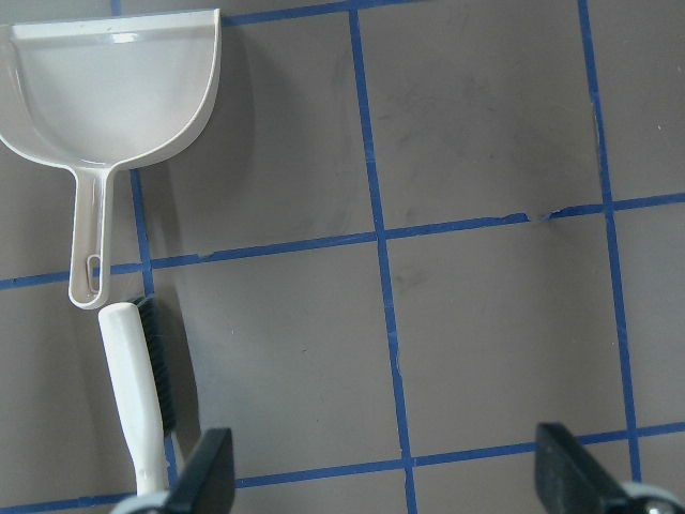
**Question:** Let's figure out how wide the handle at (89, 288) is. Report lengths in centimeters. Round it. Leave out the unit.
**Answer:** 3

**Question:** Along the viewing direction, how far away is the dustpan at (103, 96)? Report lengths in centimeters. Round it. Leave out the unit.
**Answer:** 51

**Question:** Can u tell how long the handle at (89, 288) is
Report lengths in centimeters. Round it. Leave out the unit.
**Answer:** 13

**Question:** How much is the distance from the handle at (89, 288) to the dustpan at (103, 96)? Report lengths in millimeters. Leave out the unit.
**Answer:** 201

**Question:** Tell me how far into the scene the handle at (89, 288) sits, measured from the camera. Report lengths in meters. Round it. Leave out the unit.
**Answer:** 0.46

